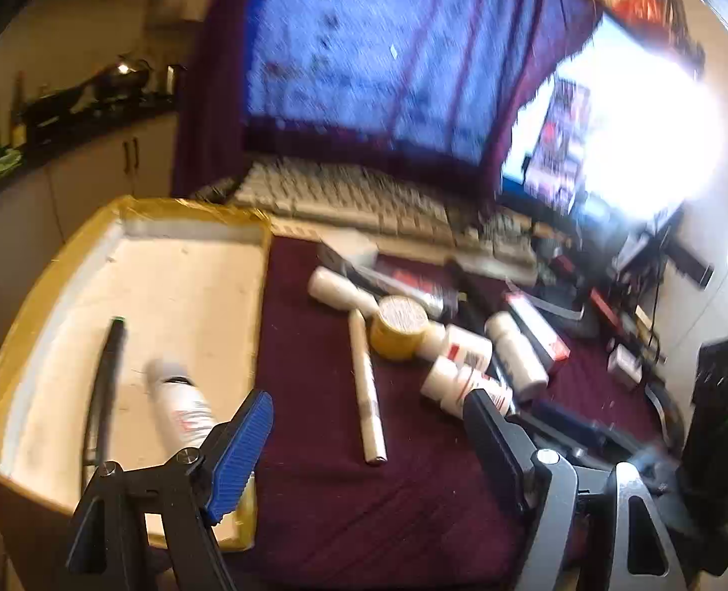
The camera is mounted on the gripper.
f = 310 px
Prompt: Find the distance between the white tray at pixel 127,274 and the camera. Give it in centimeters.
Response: 22.3 centimeters

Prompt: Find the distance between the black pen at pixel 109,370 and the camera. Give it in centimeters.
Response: 14.6 centimeters

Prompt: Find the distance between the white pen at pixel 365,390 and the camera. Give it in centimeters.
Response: 19.7 centimeters

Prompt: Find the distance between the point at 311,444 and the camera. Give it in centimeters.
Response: 16.5 centimeters

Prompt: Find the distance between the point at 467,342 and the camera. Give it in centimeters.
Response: 22.1 centimeters

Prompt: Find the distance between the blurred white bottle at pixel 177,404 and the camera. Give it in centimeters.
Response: 13.0 centimeters

